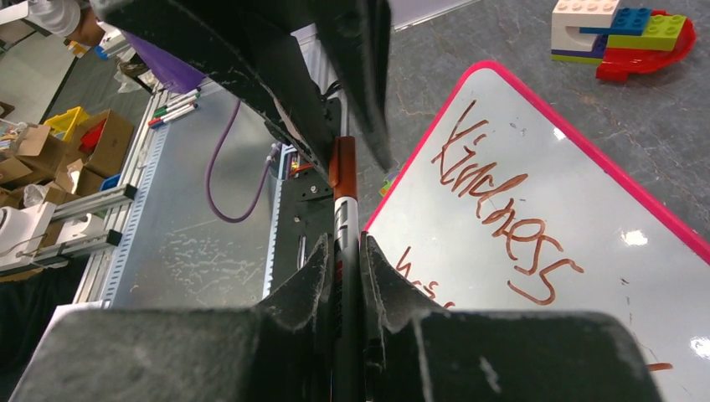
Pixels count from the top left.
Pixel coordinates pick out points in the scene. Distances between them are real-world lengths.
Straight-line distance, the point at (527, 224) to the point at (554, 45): 14.1 inches.
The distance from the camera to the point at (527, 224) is 9.6 inches.
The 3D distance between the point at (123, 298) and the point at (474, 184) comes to 25.7 inches.
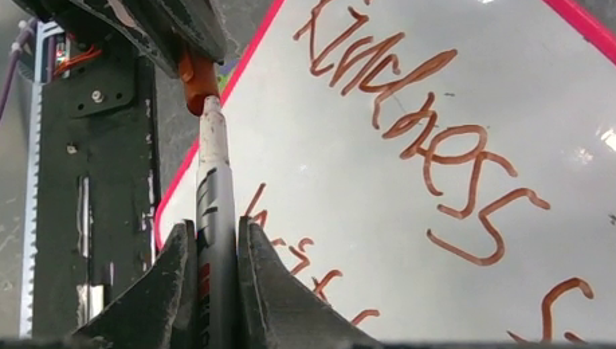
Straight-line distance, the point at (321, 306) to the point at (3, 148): 20.7 inches.
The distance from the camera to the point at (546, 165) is 8.7 inches.
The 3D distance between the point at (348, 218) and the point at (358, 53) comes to 3.1 inches.
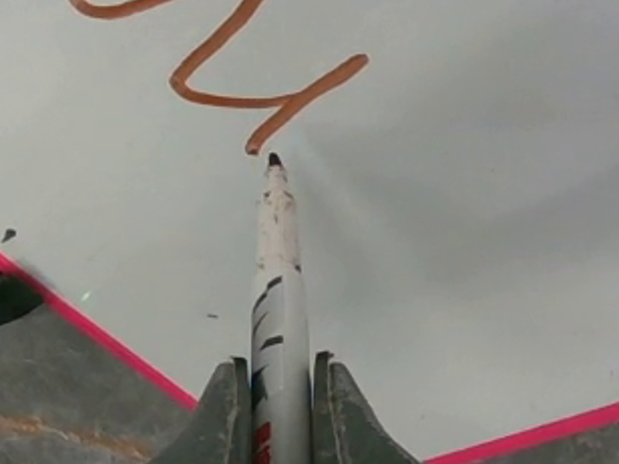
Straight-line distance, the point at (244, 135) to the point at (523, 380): 4.0 inches.
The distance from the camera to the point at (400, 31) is 6.7 inches.
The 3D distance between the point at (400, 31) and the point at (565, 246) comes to 2.5 inches.
